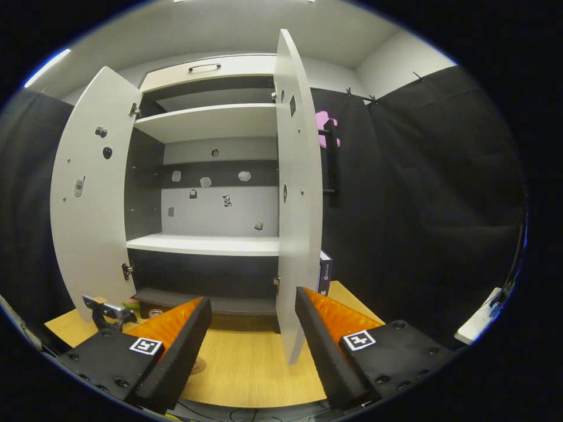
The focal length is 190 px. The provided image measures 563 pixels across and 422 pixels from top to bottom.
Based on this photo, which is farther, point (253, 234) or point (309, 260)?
point (253, 234)

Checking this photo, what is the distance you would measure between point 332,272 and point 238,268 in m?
0.55

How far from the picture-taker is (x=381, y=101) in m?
0.96

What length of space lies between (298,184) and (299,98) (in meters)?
0.15

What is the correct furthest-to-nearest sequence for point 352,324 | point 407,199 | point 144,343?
point 407,199, point 352,324, point 144,343

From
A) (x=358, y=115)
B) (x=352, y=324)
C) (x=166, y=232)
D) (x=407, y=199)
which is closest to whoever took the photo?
(x=352, y=324)

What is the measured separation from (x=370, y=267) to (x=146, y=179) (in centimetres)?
124.2

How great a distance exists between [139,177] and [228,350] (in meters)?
0.71

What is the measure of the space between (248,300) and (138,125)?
768 mm

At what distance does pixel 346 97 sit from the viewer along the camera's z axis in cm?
102.2

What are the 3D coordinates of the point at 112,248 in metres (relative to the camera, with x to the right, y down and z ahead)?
(-0.460, 0.118, 0.349)

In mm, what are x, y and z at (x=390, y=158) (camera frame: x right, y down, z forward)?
(676, -354, 953)

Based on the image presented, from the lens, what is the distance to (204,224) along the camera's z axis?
715 millimetres

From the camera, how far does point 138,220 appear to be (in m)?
0.50

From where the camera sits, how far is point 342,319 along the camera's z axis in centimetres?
9.3

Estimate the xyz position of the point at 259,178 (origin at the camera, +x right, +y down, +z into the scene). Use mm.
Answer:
(-85, -148, 733)

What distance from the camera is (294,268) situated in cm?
30.1

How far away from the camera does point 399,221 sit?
0.91 m

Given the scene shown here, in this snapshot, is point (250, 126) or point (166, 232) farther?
point (166, 232)

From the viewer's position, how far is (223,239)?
2.098ft

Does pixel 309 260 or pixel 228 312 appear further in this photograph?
pixel 228 312

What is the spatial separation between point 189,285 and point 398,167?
4.063 ft

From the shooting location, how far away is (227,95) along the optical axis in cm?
56.7
